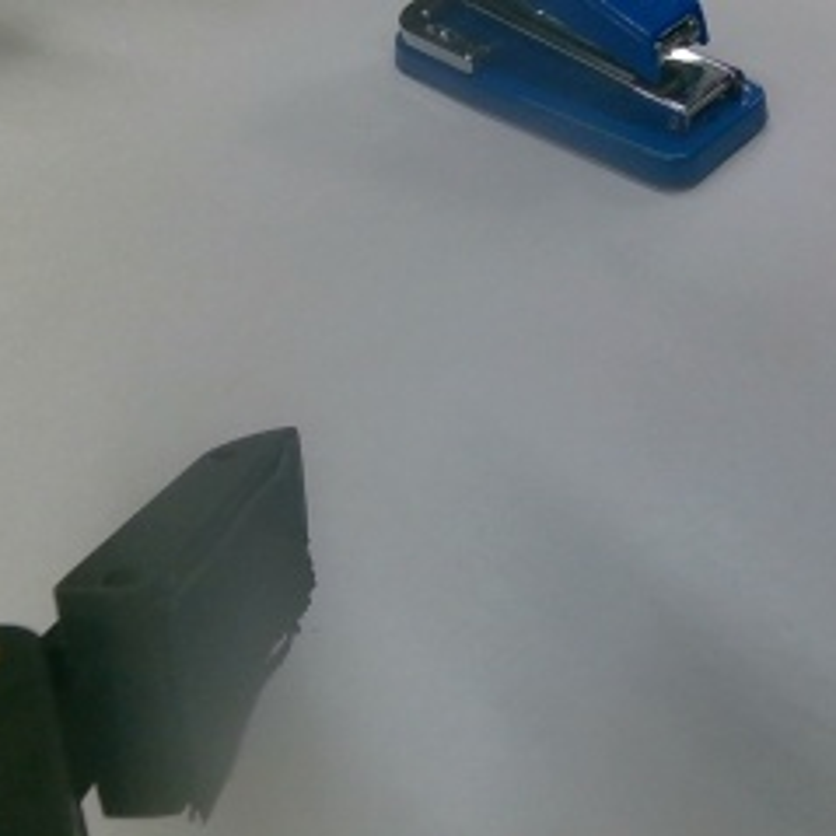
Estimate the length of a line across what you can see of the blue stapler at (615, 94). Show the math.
Physical size ≈ 10.1 cm
Edges: (449, 94), (760, 94)
Apparent size = 760 - 449 = 311 px
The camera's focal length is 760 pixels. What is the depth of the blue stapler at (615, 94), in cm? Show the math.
Distance = focal length × physical size / apparent size = 760 × 10.1 / 311 = 24.7 cm
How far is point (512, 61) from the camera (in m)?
0.246
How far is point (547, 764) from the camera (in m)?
0.136
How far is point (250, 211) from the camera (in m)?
0.238
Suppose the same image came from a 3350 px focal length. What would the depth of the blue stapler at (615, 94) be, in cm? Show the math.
Distance = focal length × physical size / apparent size = 3350 × 10.1 / 311 = 108.8 cm
